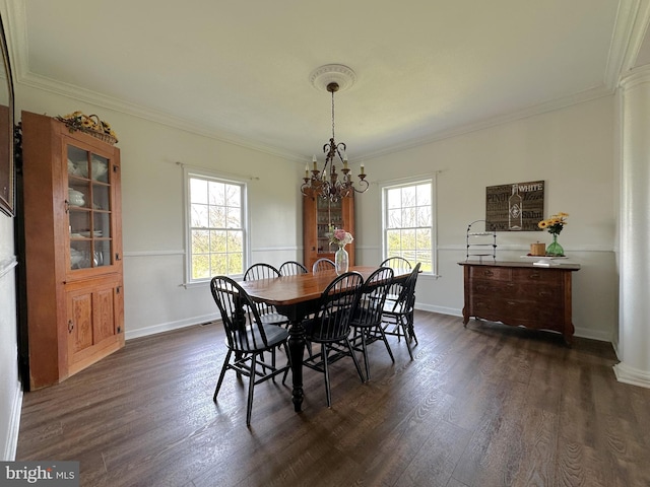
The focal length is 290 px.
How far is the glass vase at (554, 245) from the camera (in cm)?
329.5
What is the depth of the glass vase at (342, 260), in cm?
321.3
